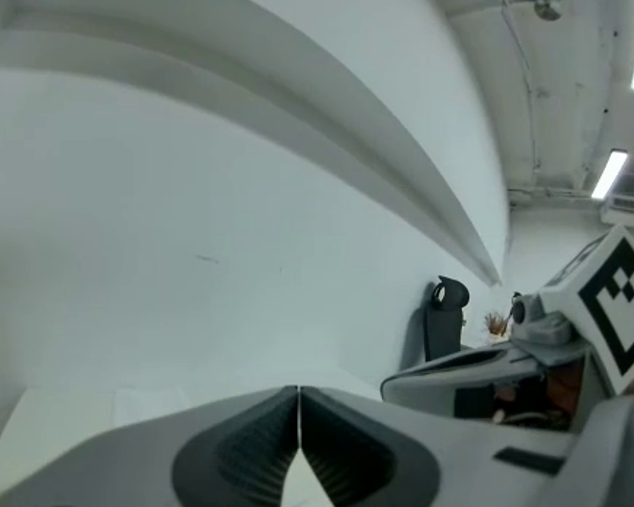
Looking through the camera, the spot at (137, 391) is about 28.9 cm away.
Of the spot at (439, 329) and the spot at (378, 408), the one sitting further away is the spot at (439, 329).
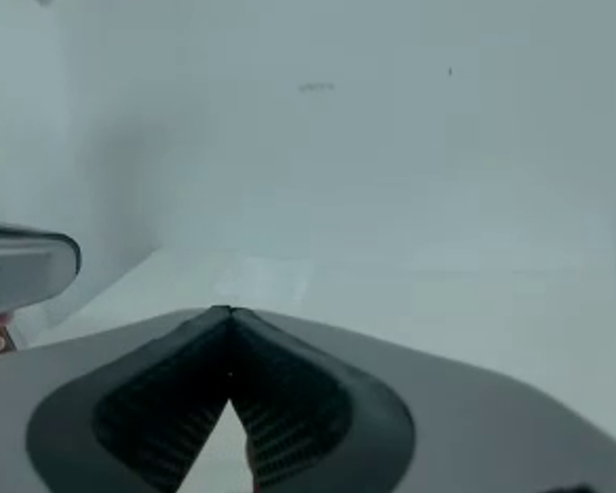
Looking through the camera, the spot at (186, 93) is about 43.5 cm away.
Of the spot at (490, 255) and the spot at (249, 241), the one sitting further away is the spot at (249, 241).
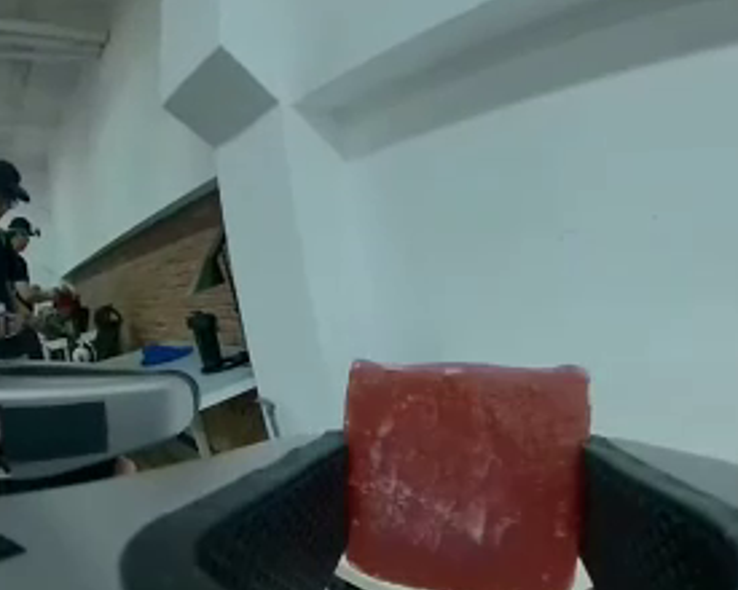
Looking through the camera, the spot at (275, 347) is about 119.9 cm away.
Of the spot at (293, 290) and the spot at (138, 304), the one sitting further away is the spot at (138, 304).
